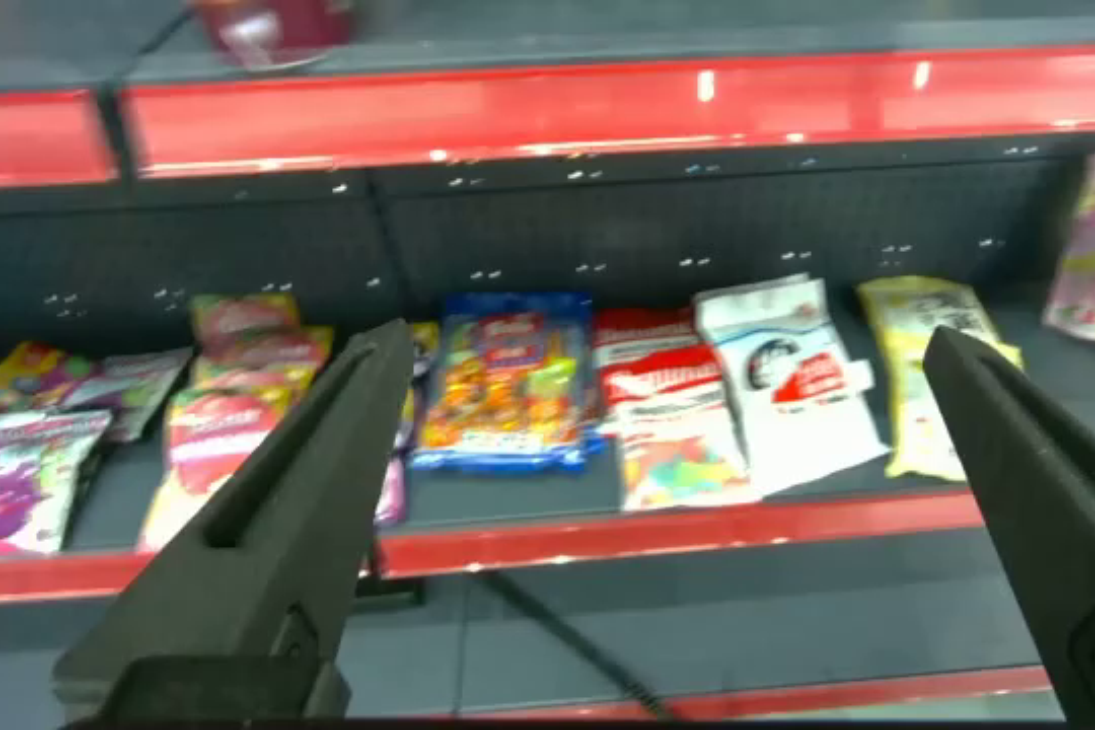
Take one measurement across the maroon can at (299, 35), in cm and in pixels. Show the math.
Physical size ≈ 6.3 cm
Endpoints: (209, 35), (349, 35)
Apparent size = 349 − 209 = 140 px
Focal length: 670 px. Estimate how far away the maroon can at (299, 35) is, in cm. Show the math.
Depth = focal length × physical size ÷ apparent size = 670 × 6.3 ÷ 140 = 30.1 cm
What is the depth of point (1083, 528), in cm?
8.3
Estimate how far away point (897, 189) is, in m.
0.718
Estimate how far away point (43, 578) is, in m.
0.600
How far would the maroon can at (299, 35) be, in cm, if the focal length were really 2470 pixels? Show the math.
Depth = focal length × physical size ÷ apparent size = 2470 × 6.3 ÷ 140 = 111.2 cm
